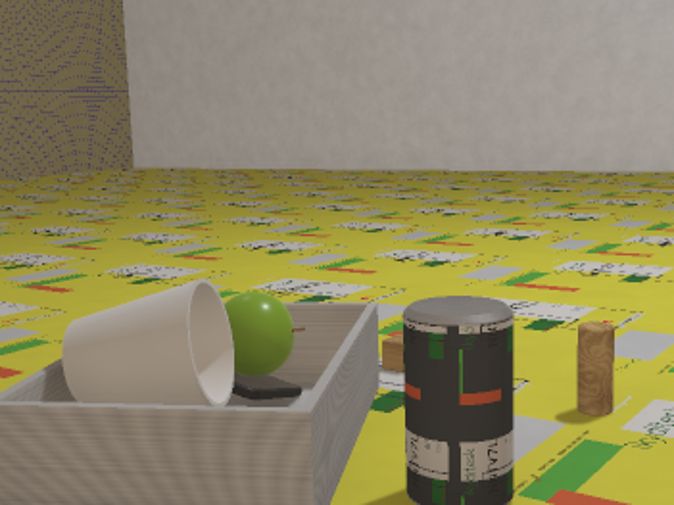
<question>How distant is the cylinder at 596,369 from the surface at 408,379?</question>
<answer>22 cm</answer>
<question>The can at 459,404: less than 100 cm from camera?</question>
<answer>Yep</answer>
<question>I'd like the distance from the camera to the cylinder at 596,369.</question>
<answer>71 cm</answer>
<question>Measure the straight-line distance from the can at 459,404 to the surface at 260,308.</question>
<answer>22 cm</answer>
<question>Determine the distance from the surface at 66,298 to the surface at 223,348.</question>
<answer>68 cm</answer>
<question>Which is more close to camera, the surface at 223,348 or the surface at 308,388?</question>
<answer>The surface at 223,348</answer>
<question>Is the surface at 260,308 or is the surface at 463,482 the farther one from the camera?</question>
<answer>The surface at 260,308</answer>
